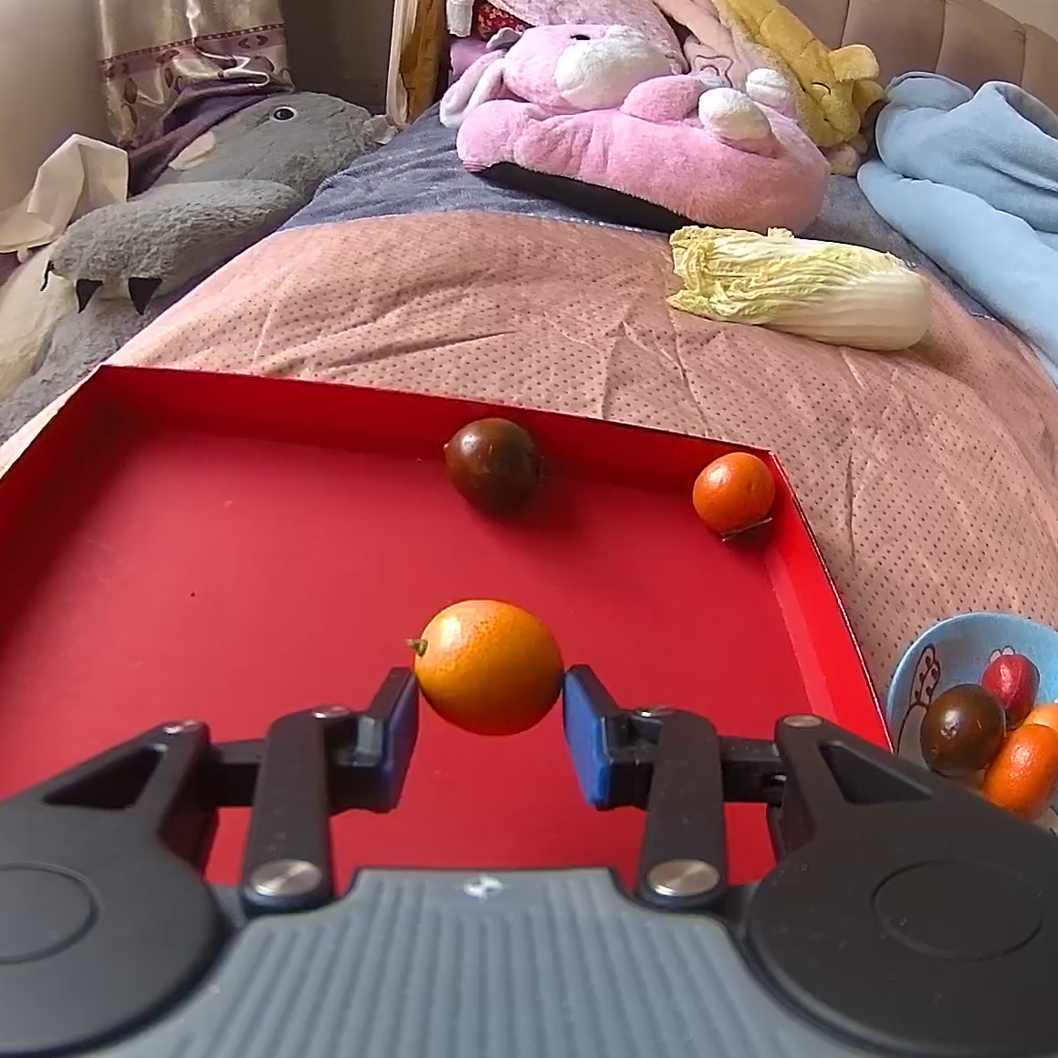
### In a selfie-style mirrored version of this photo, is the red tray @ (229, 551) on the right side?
Yes.

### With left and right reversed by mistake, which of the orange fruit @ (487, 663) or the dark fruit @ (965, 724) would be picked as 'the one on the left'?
The dark fruit.

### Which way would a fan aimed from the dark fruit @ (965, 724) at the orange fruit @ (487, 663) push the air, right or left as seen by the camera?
Left.

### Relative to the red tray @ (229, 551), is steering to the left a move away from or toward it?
Toward.

